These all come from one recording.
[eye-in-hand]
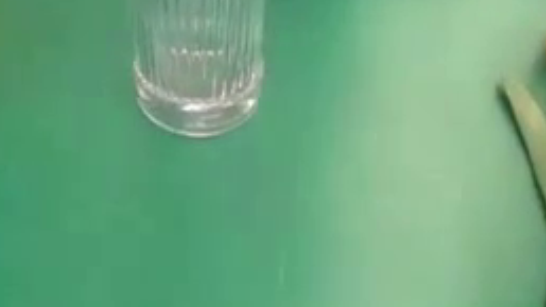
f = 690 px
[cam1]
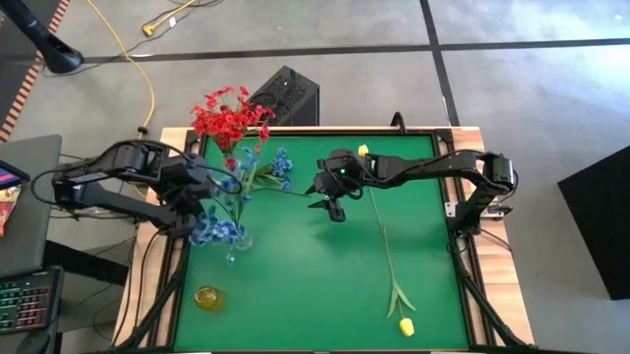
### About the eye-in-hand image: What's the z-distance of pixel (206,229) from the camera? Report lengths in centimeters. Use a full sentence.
Pixel (206,229) has a depth from the camera of 31.6cm.

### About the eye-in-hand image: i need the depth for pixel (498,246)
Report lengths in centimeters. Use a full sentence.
The distance from the camera to pixel (498,246) is 32.1cm.

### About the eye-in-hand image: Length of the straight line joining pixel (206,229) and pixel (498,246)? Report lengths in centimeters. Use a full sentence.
The straight-line distance between pixel (206,229) and pixel (498,246) is 13.8cm.

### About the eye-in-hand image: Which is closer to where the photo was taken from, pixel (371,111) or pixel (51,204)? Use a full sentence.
Of pixel (51,204) and pixel (371,111), the one nearer the lens is pixel (51,204).

